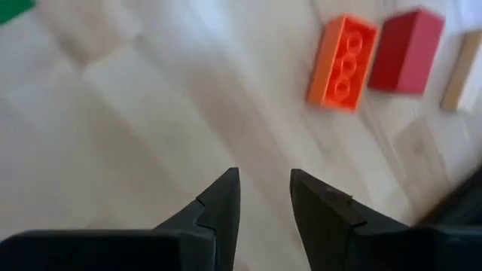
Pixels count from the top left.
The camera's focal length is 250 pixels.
Were the photo reflected across its vertical midline, where would the red block at (407, 49) end up, right or left? left
Nudging the orange block at (343, 64) so it sits further from the image's vertical centre line means moving it which way, right or left? right
